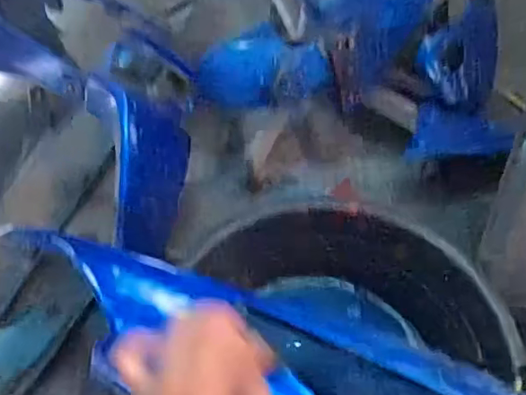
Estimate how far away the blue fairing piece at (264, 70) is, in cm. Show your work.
Endpoints: (206, 99), (316, 43)
True span ≈ 17.2 cm
Apparent span = sqrt((316 - 206)^2 + (99 - 43)^2) = 123 px
Focal length ≈ 550 px
Distance from the camera = focal length * true span / apparent span = 550 * 17.2 / 123 = 76.9 cm
